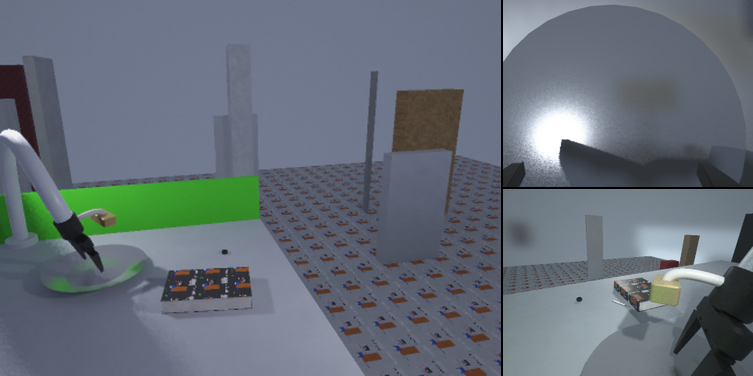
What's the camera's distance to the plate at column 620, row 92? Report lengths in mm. 134 millimeters
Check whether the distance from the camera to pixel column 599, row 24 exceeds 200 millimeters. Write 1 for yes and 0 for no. 0
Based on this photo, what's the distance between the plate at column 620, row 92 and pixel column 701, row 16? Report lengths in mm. 59 millimeters
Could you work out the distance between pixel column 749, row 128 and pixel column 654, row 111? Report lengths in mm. 50 millimeters
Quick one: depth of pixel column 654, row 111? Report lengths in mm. 133 millimeters
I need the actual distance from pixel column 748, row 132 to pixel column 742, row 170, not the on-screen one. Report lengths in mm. 20 millimeters
